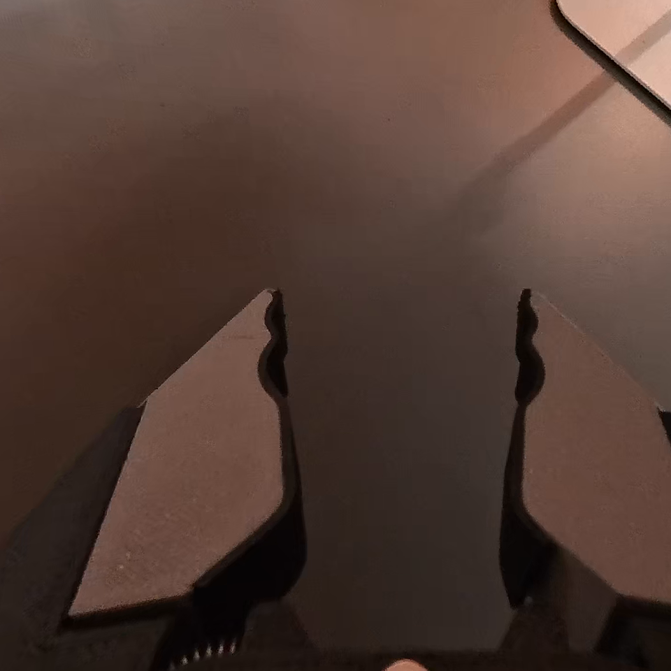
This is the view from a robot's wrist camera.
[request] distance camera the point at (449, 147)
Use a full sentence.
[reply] The point at (449, 147) lies at roughly 21.1 cm from the camera.
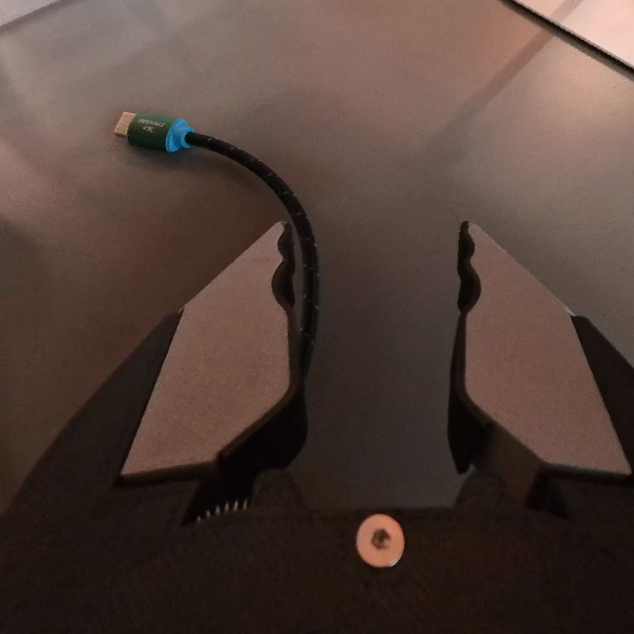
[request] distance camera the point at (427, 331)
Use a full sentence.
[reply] The point at (427, 331) lies at roughly 16.7 cm from the camera.
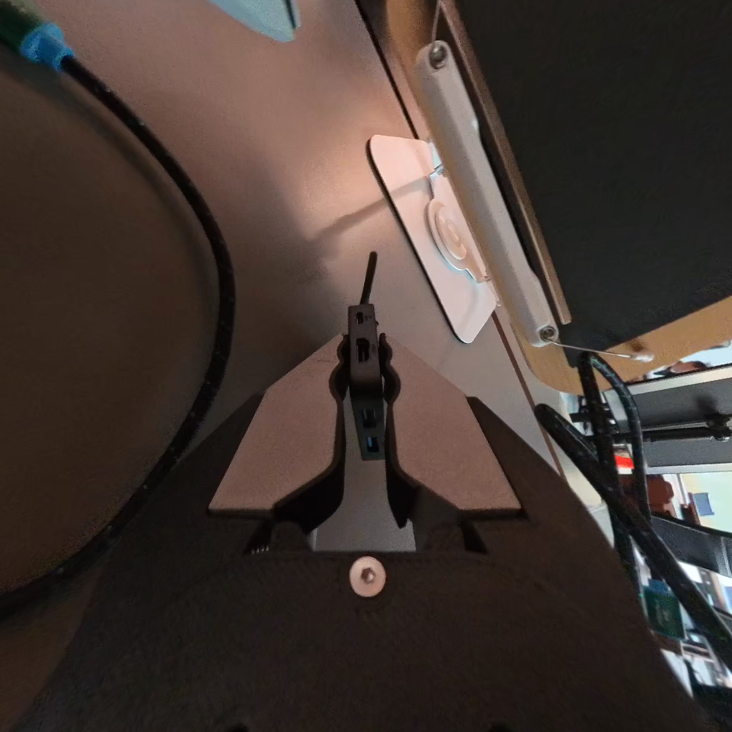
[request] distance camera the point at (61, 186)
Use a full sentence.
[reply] The point at (61, 186) lies at roughly 11.5 cm from the camera.
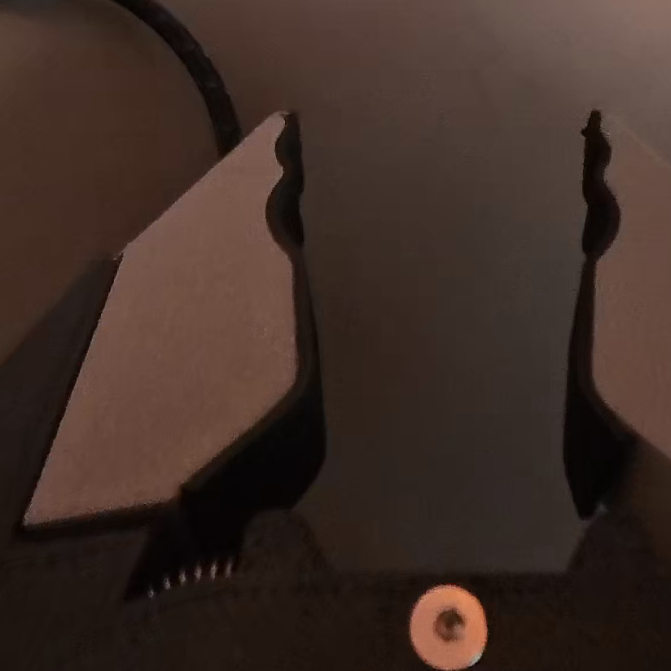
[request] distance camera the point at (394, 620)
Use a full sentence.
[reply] The point at (394, 620) lies at roughly 5.7 cm from the camera.
